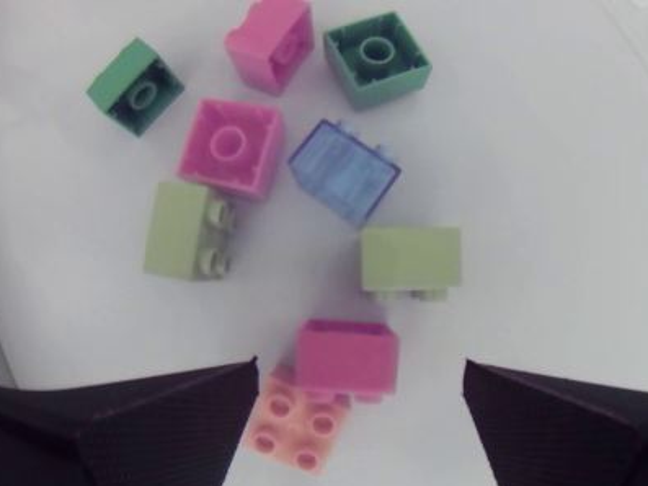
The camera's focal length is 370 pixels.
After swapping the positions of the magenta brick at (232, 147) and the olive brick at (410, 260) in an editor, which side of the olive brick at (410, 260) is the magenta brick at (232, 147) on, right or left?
Right.
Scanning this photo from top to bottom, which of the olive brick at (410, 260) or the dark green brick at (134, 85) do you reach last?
The olive brick.
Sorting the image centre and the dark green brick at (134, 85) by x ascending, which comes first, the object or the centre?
The object.
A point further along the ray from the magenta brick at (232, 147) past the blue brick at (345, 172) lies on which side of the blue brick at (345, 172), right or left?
Right.
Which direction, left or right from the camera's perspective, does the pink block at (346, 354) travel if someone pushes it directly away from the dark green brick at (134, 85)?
Right.
